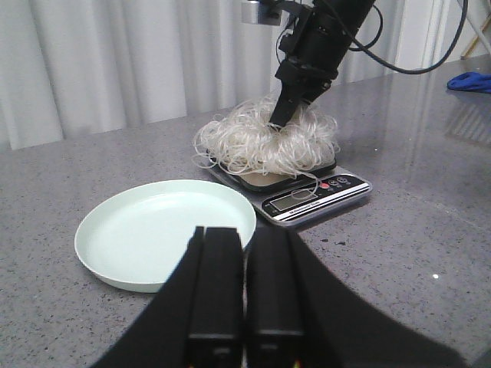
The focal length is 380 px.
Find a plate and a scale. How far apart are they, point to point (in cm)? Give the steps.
Plate: pixel (132, 239), depth ≈ 39.7 cm
Scale: pixel (294, 205), depth ≈ 41.8 cm
Gap across the image ≈ 17.6 cm
Depth gap = 41.8 - 39.7 = 2.1 cm
Distance = √(gap across the image² + depth gap²) = √(17.6² + 2.1²) = 17.7 cm
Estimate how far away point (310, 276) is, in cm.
8.6
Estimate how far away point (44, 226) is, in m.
0.432
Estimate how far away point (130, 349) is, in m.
0.064
